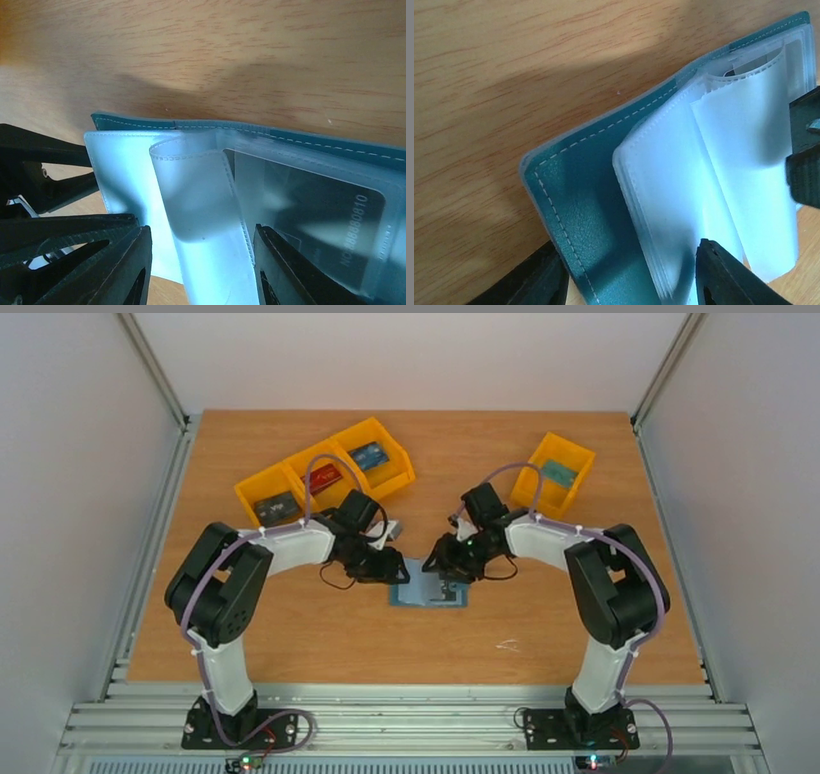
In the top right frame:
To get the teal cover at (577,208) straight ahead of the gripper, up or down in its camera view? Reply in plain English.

Up.

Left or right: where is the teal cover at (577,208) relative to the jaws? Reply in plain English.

It's left for the teal cover at (577,208).

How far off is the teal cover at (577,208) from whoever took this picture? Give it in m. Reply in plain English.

Close to 0.075 m.

